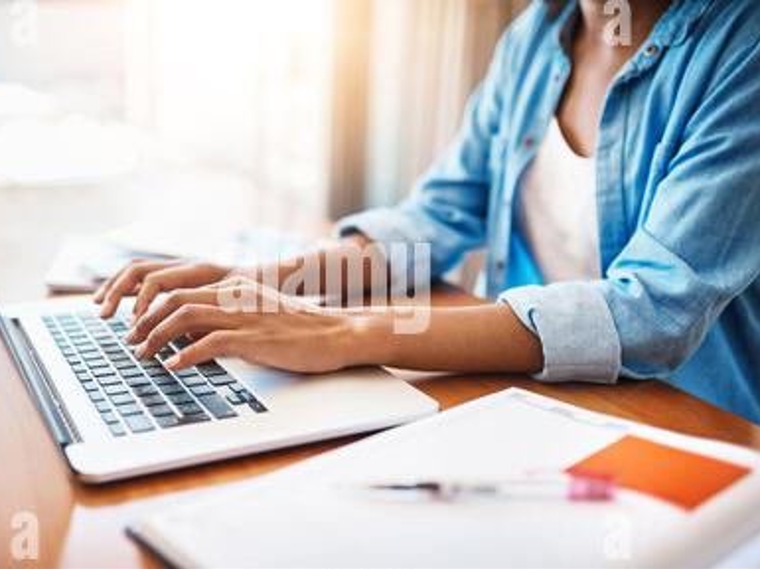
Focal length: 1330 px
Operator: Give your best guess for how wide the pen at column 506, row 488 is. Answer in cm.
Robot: 1.0cm
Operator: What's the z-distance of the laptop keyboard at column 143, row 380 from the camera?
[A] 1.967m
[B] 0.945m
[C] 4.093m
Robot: B
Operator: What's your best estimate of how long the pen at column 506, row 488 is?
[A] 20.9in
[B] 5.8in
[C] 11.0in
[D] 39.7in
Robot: B
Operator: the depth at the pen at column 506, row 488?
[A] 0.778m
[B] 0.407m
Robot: A
